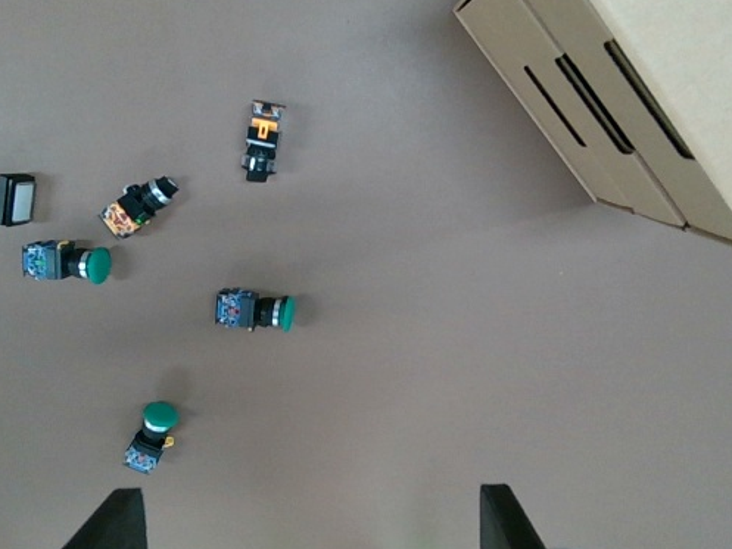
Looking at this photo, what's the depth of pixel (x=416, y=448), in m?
0.666 m.
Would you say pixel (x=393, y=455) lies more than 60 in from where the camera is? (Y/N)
N.
